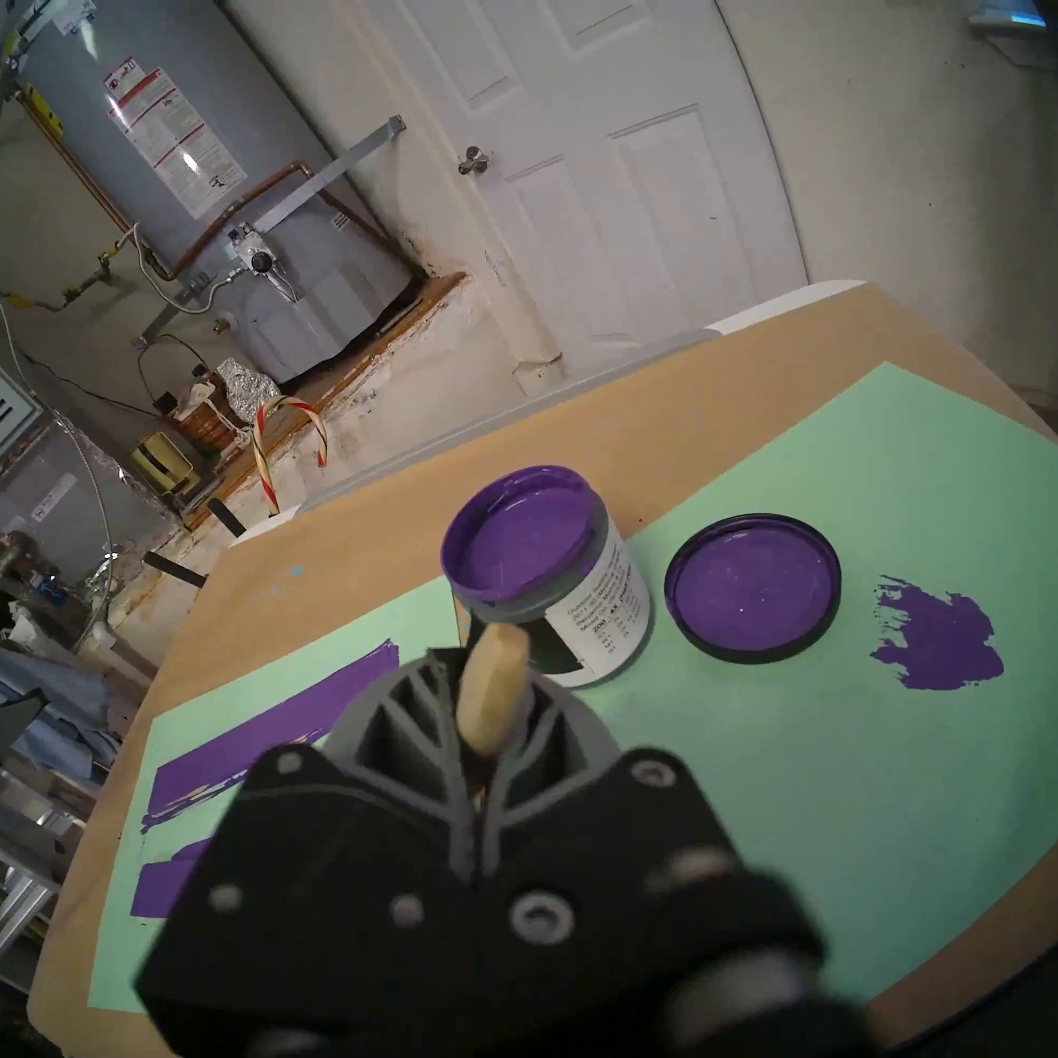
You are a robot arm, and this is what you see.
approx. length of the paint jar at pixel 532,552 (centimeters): 9.9
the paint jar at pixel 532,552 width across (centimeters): 6.7
